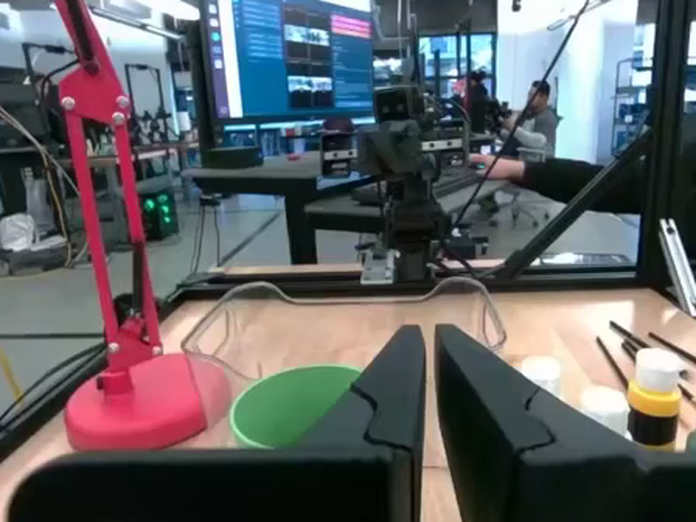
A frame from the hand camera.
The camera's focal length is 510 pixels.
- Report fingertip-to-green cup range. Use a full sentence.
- Measured from the fingertips, the green cup is 21.1 centimetres away.
